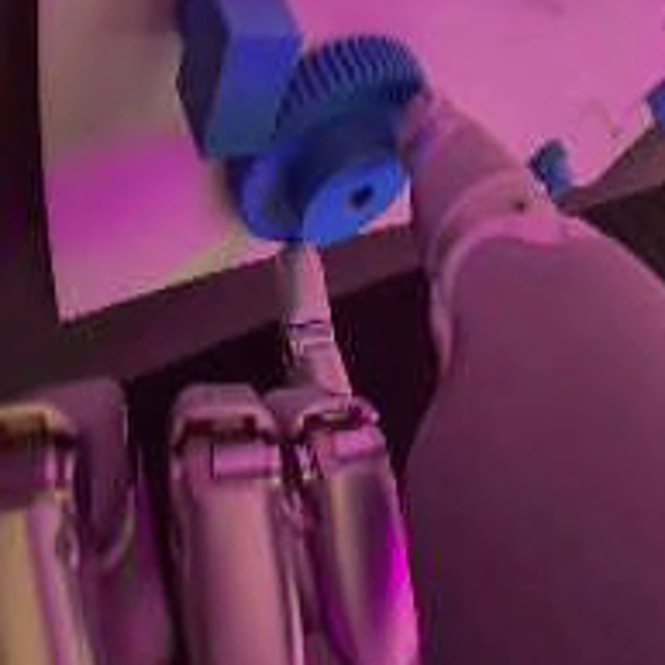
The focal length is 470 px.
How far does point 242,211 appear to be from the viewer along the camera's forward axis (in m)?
0.122

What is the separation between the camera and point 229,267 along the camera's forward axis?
0.558 ft

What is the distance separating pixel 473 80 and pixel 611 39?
0.077 meters

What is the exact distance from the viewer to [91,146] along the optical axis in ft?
0.300

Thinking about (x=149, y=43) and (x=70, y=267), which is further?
(x=70, y=267)

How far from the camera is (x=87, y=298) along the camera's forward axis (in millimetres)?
134

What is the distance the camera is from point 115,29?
73 millimetres

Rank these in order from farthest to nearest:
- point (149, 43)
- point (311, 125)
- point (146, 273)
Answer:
point (146, 273) > point (311, 125) > point (149, 43)

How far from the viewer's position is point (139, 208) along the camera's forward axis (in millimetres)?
117

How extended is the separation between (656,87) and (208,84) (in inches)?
11.22

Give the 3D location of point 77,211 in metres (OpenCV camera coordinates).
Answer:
(-0.063, -0.023, 0.104)

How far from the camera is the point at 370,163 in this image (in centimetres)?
11.3

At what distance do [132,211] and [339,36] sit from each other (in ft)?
0.207

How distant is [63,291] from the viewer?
12.5 cm

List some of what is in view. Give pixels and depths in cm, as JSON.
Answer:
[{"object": "blue block", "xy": [232, 36], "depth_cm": 5.9}, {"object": "gear", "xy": [329, 139], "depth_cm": 10.9}]

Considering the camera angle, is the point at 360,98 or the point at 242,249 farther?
the point at 242,249

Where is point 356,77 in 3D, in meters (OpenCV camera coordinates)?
(0.004, -0.047, 0.100)

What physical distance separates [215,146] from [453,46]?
0.083 meters
